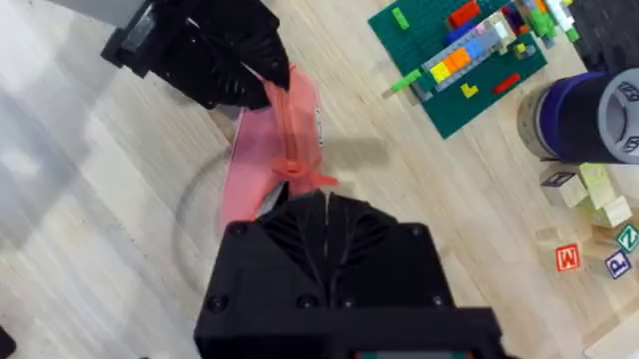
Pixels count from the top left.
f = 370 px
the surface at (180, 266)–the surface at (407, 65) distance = 0.331 m
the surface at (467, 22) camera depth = 0.399 m
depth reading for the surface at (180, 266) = 0.385 m
